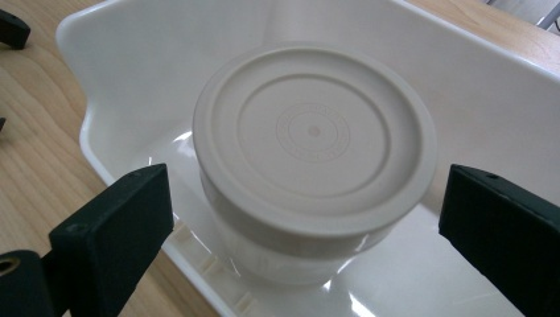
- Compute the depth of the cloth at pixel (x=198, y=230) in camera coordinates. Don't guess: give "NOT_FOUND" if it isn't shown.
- NOT_FOUND
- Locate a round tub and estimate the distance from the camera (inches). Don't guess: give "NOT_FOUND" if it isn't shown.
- (x=311, y=164), 3.5 inches
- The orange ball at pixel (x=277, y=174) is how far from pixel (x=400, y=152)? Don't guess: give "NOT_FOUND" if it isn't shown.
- NOT_FOUND
